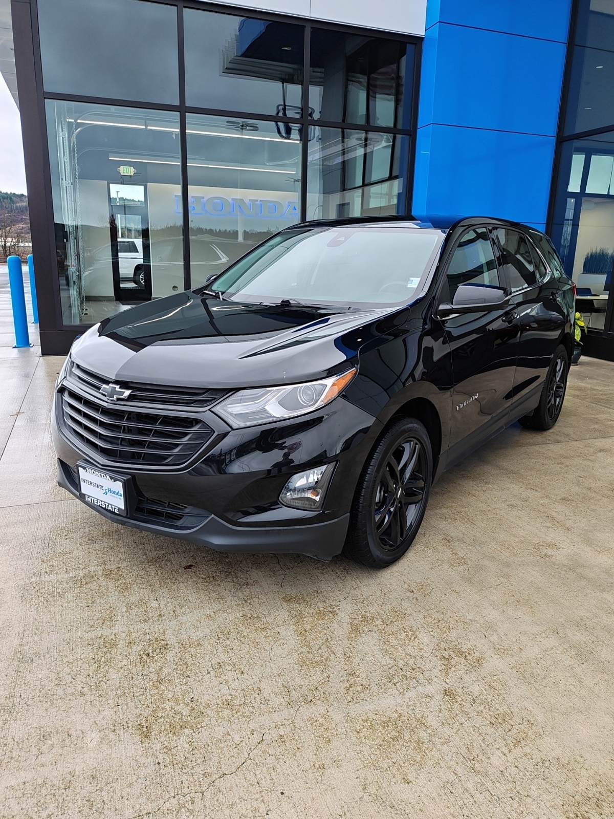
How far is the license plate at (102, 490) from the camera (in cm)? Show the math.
Opposite edges: (78, 465), (125, 515)
True size ≈ 28.2 cm
Size in pixels = √((125 - 78)² + (515 - 465)²) = 69 px
Focal length ≈ 590 px
Depth = focal length · true size / size in pixels = 590 · 28.2 / 69 = 241.1 cm
